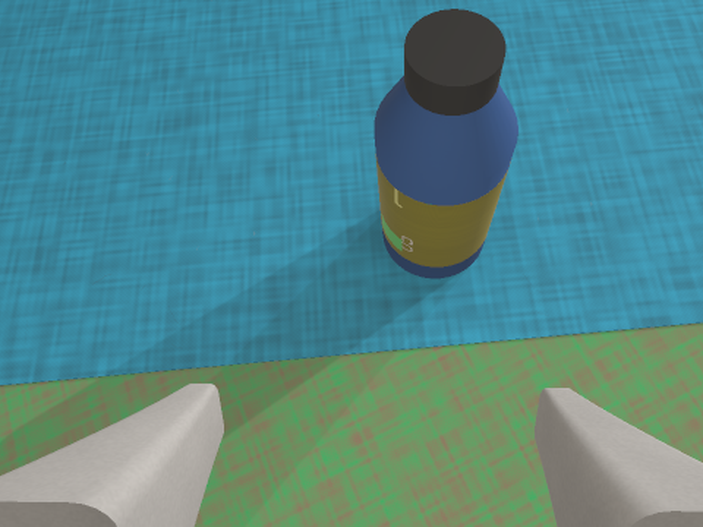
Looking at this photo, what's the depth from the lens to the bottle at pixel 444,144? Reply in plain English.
The bottle at pixel 444,144 lies at roughly 17 cm from the camera.
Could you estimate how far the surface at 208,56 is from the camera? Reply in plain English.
The scene depth at the surface at 208,56 is 33 cm.
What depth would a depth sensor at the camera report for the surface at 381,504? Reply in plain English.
The estimated depth of the surface at 381,504 from the camera is 22 cm.
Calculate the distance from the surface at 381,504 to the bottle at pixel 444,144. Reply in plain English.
The vector from the surface at 381,504 to the bottle at pixel 444,144 has a length of 15 cm.
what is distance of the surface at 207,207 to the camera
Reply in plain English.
From the viewpoint of this photo, the surface at 207,207 is 29 cm away.
